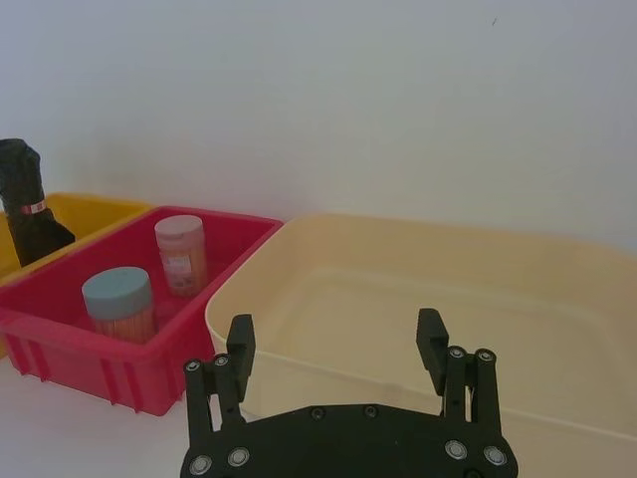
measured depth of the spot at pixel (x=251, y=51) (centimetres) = 41
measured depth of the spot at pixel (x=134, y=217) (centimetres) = 47
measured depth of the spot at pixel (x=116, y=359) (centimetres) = 26
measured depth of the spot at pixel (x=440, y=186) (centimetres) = 42
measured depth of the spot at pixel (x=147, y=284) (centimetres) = 32
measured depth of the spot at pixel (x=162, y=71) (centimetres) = 45
